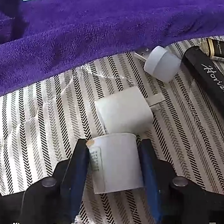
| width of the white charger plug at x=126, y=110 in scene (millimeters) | 28 |
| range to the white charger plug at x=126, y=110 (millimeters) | 112 |
